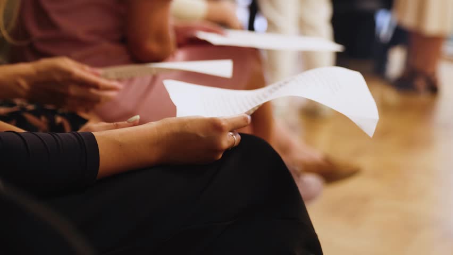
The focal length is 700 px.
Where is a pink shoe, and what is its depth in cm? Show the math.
Location: (309, 186)
Edges: (307, 172), (312, 200)
Apparent size = √((312 - 307)² + (200 - 172)²) = 28 px
True size ≈ 5.9 cm
Distance = focal length × true size / apparent size = 700 × 5.9 / 28 = 147.5 cm
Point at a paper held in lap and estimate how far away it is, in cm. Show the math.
Location: (302, 85)
Edges: (170, 96), (371, 95)
Apparent size = √((371 - 170)² + (96 - 95)²) = 201 px
True size ≈ 25.1 cm
Distance = focal length × true size / apparent size = 700 × 25.1 / 201 = 87.4 cm
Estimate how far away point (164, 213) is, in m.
0.781
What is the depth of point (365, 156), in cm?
188.7
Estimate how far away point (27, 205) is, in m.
0.583
